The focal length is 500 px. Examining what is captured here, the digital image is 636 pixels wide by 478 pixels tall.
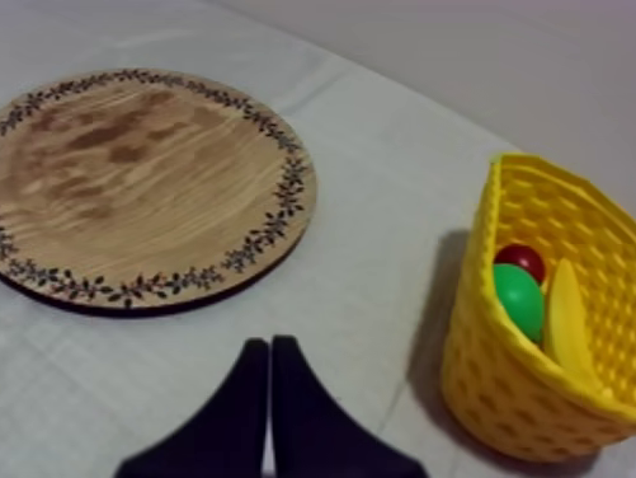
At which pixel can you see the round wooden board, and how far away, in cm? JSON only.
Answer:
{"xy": [135, 178], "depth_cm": 37.1}

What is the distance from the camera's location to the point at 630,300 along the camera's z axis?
1.164 feet

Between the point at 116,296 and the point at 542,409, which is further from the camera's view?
the point at 116,296

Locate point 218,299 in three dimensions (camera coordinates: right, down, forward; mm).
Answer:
(-65, 40, 319)

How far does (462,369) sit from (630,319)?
0.601ft

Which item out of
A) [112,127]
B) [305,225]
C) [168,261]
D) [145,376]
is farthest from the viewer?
[112,127]

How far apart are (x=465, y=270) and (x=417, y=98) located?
1.162 ft

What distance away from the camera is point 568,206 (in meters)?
0.384

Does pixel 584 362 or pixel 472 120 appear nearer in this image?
pixel 584 362

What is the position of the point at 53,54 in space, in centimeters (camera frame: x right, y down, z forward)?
(-29.6, -21.1, 47.4)

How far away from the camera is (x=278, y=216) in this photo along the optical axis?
1.228 feet

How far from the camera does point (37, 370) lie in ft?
0.801

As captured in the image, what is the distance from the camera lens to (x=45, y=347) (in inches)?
10.05

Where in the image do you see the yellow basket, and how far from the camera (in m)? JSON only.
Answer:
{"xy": [508, 383], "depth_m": 0.248}

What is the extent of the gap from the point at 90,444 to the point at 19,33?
0.514 m

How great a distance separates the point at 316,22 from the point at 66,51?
1.086 ft

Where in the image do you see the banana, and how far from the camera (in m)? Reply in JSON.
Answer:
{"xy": [566, 324], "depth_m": 0.355}

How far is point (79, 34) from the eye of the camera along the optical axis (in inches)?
20.29

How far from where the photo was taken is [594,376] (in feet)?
1.087

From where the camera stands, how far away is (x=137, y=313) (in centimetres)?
29.3
